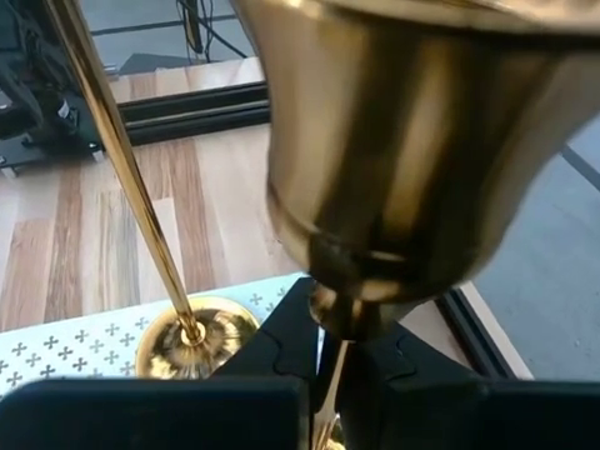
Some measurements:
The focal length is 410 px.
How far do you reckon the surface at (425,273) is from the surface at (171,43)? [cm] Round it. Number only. 214
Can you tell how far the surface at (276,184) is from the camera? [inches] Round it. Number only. 3
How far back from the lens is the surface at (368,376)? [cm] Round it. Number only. 6
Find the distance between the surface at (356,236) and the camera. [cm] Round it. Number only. 6
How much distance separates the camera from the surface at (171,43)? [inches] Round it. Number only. 75
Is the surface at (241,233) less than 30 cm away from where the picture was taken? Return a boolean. false
